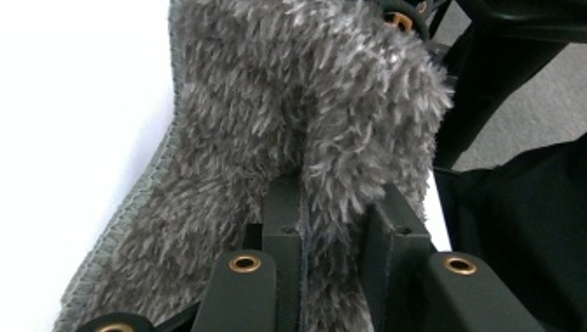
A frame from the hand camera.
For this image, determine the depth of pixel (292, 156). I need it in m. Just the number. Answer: 0.112
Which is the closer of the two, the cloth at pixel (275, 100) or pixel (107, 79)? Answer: cloth at pixel (275, 100)
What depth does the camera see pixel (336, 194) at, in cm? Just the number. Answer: 9.0
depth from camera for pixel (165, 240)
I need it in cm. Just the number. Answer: 12.4
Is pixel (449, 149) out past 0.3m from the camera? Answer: yes
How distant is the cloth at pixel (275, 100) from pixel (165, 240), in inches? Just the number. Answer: 2.4
